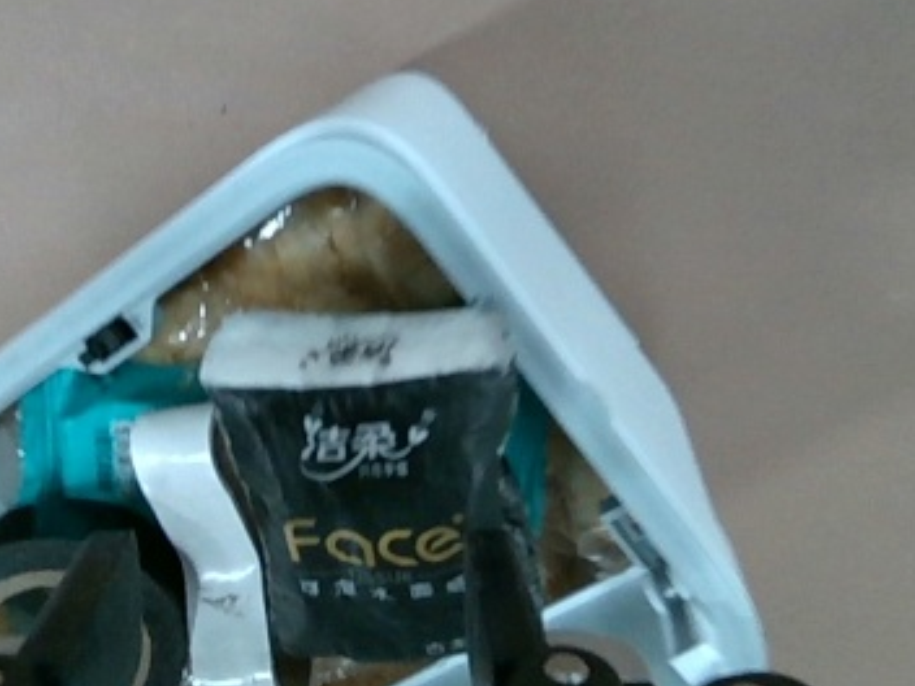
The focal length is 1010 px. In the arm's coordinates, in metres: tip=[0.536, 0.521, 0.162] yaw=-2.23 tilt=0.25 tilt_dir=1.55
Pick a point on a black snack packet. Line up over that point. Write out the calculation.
Black snack packet: pixel (373, 495)
Going straight down, the gripper lands at: (311, 548)
Offset right in the picture ≈ 0.011 m
Offset up in the picture ≈ 0.012 m
Picture right, in the arm's axes = (cos(yaw), sin(yaw)) = (cos(-2.23), sin(-2.23)) = (-0.612, -0.790)
Picture up, in the arm's axes = (-sin(yaw), cos(yaw)) = (0.790, -0.612)
Move = offset right × picture right + offset up × picture up = 0.011 × (-0.612, -0.790) + 0.012 × (0.790, -0.612) = (0.003, -0.016) m
New position = tip + move = (0.536, 0.521) + (0.003, -0.016) = (0.539, 0.505) m
Length of the move = √(0.003² + (-0.016)²) = 0.016 m
Lined up already (within 0.02 m)? 0.016 < 0.02, so yes
